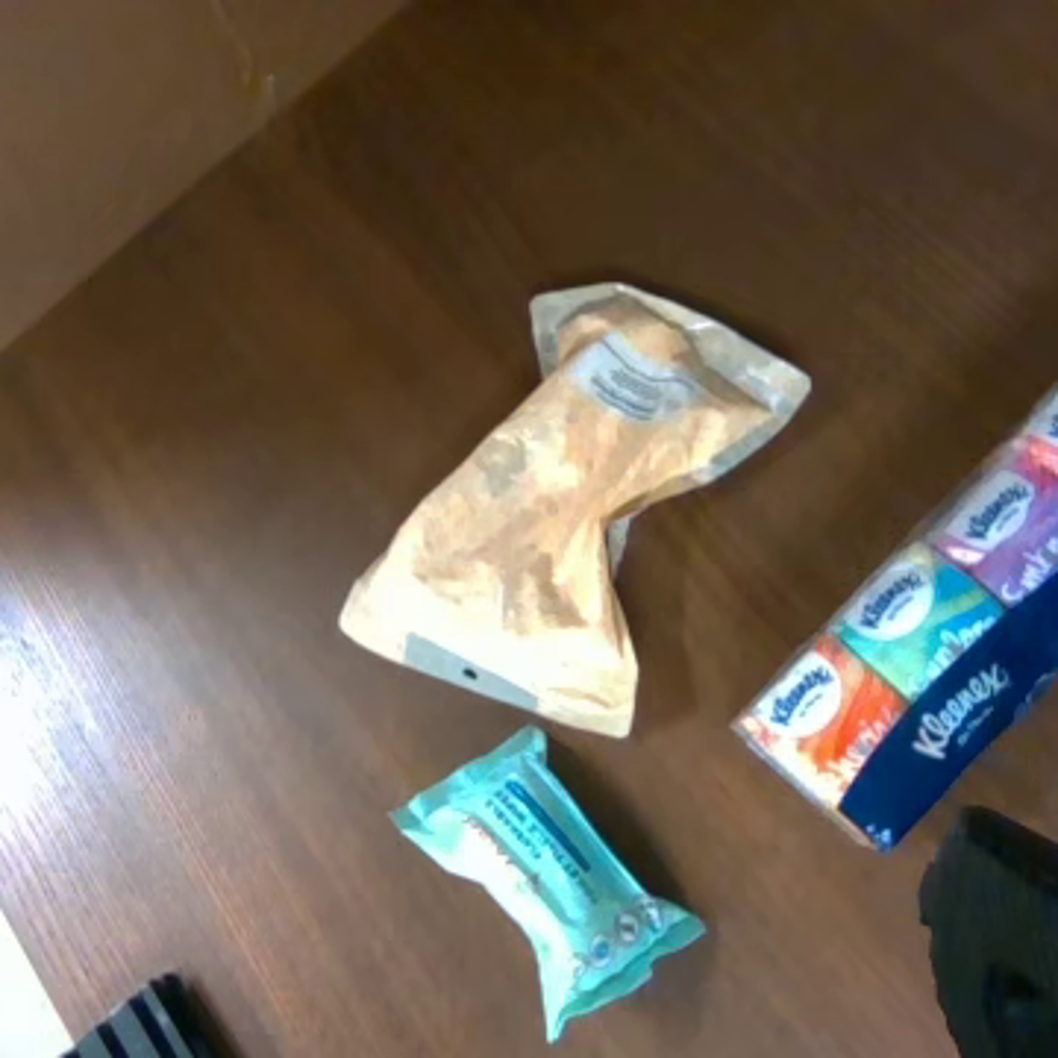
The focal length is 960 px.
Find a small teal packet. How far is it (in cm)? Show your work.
Position in the image: (548, 880)
Opposite edges: (470, 763), (632, 991)
Size in the image = √((632 - 470)² + (991 - 763)²) = 280 px
Actual size ≈ 11.4 cm
Depth = focal length · actual size / size in the image = 960 · 11.4 / 280 = 39.1 cm
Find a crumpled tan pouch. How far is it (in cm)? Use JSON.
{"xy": [551, 504], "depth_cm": 45.9}
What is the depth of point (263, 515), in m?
0.511
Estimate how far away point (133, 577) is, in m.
0.519
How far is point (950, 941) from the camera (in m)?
0.079
